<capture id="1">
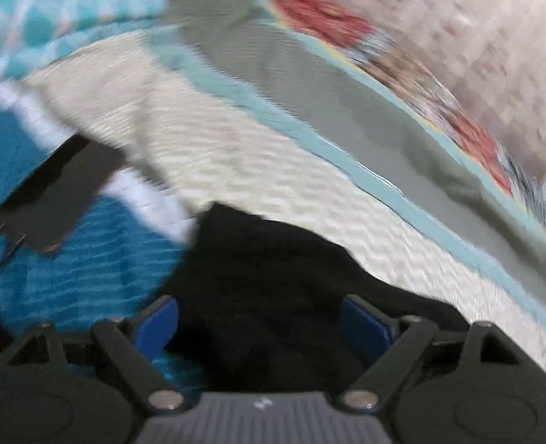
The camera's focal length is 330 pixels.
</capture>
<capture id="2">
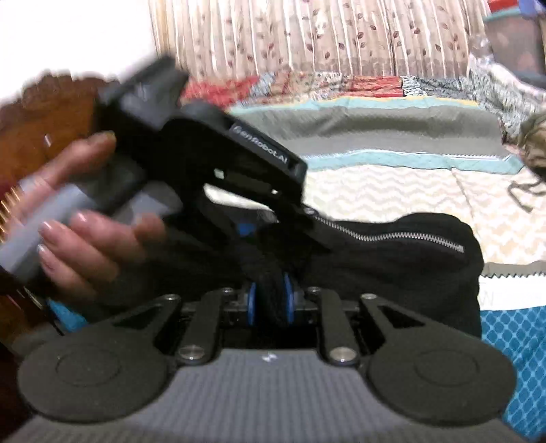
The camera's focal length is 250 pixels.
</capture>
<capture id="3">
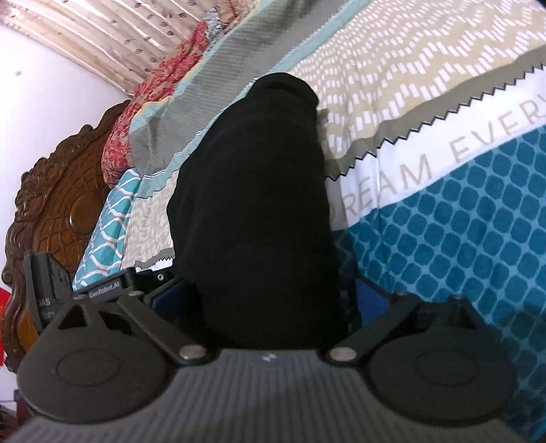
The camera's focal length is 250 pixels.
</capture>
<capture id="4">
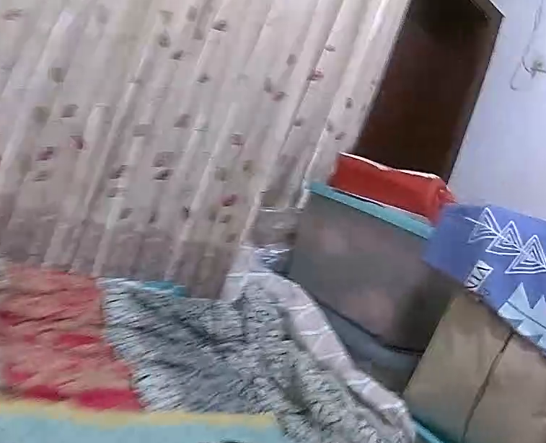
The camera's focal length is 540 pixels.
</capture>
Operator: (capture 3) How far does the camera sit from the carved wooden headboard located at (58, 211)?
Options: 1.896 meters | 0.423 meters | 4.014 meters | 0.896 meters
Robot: 0.896 meters
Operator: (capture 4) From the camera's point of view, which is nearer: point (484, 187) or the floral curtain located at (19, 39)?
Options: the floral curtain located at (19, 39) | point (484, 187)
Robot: the floral curtain located at (19, 39)
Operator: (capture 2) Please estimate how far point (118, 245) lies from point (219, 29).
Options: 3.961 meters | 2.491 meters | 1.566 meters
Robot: 1.566 meters
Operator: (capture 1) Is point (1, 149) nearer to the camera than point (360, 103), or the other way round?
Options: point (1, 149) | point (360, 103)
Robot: point (1, 149)
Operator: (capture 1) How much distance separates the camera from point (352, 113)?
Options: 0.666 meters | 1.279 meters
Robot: 0.666 meters
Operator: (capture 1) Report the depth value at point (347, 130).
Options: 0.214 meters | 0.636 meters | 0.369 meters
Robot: 0.636 meters
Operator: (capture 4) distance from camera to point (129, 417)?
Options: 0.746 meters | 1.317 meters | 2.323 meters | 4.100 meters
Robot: 0.746 meters
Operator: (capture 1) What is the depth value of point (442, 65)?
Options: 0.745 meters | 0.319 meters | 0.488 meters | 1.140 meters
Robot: 1.140 meters
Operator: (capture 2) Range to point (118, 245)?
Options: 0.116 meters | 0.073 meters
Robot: 0.116 meters
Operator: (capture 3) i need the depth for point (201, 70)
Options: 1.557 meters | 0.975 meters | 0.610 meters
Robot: 0.610 meters
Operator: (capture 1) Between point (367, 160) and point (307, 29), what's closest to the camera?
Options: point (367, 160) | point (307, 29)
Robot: point (367, 160)
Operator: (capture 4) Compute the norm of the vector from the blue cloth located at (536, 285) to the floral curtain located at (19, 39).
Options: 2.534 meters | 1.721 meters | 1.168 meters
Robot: 1.168 meters
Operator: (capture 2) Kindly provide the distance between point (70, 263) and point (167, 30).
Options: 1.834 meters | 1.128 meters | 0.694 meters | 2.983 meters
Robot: 1.834 meters
